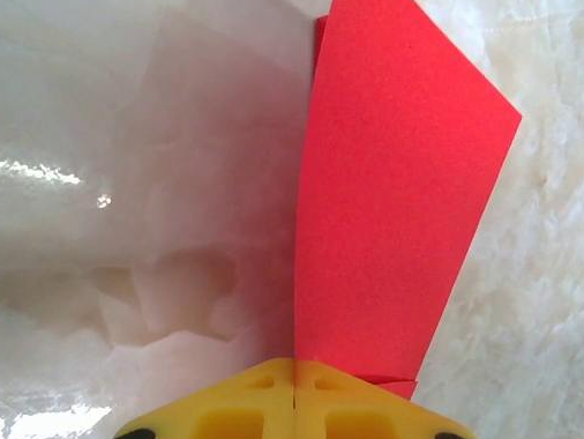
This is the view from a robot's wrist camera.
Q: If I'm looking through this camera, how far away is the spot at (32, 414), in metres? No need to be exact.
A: Looks like 0.10 metres.
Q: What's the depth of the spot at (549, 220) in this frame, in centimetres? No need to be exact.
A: 27 centimetres from the camera.
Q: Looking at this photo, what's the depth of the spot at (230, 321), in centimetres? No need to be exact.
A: 13 centimetres from the camera.
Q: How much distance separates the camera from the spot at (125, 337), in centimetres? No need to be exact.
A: Around 11 centimetres.
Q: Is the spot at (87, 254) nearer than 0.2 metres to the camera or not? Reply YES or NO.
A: YES
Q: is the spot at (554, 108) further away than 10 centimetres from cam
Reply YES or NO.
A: YES
